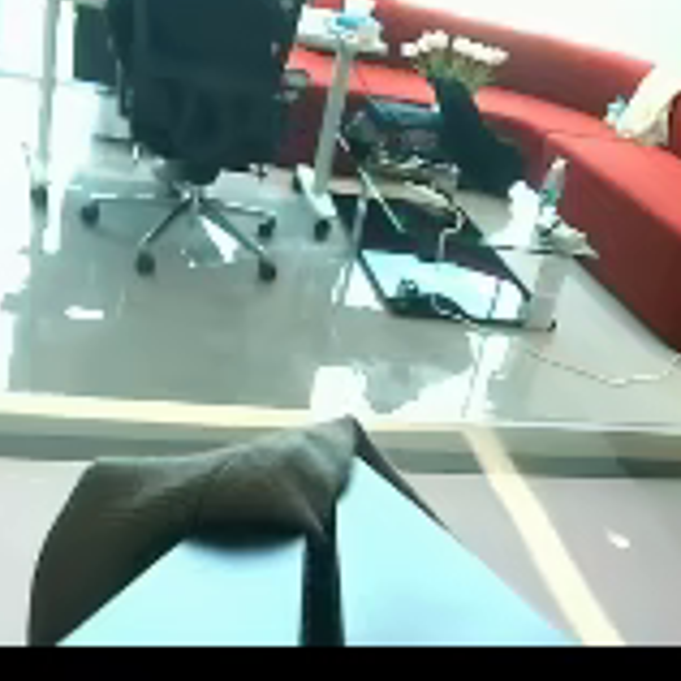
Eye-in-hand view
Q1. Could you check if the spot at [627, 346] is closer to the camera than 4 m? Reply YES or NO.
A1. YES

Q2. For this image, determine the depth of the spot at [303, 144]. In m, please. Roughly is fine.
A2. 3.02 m

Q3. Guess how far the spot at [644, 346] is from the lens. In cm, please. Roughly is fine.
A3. 234 cm

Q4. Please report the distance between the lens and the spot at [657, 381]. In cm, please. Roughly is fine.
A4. 221 cm

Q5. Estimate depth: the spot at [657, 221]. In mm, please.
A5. 2393 mm

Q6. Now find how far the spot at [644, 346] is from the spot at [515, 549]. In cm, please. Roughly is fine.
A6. 136 cm

